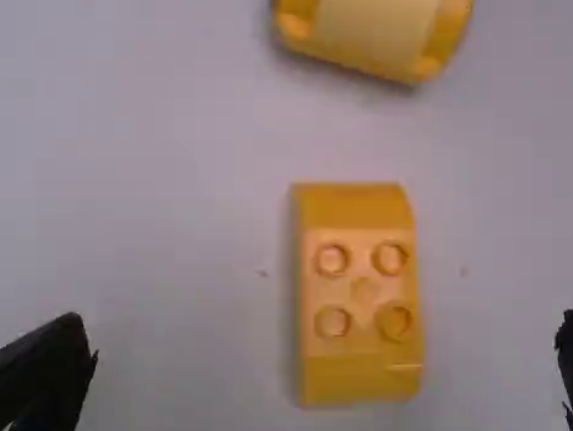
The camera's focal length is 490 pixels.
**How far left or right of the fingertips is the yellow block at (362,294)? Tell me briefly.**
Something like 1.0 cm right.

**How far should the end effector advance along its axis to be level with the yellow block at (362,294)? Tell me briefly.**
3.0 cm forward.

